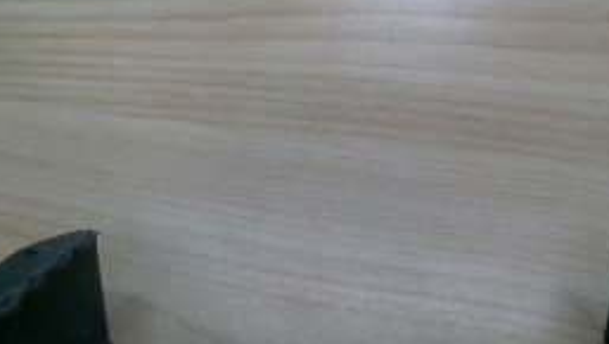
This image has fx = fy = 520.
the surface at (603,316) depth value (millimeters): 100
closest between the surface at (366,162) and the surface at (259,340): surface at (259,340)
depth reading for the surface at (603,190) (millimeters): 114
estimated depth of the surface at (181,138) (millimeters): 120
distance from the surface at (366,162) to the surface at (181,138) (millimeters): 43
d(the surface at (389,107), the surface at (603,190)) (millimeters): 52
